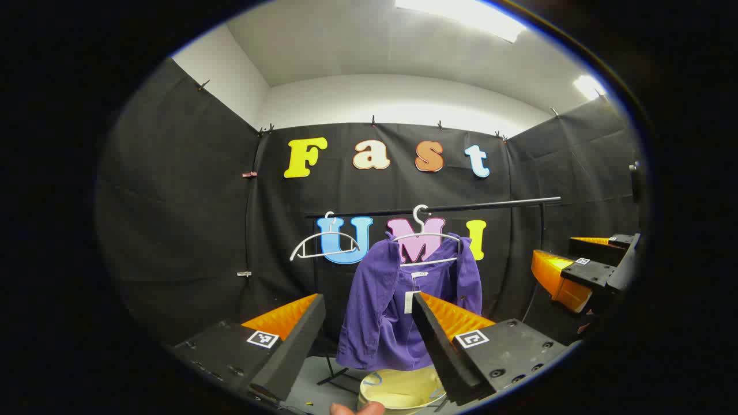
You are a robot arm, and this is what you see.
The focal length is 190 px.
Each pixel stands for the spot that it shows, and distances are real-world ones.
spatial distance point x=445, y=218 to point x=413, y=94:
1498 mm
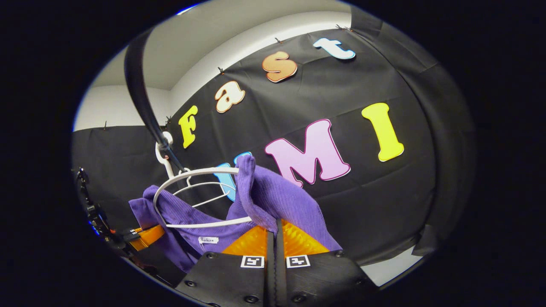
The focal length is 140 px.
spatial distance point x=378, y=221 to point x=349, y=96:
719 mm
